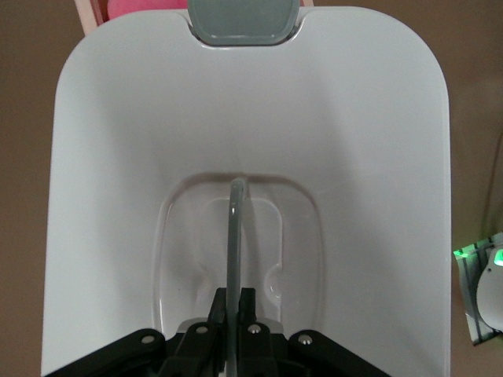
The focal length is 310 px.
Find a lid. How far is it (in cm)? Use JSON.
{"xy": [354, 157], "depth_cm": 17.6}
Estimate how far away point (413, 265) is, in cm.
17.0
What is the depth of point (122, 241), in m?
0.181
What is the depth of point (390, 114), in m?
0.169
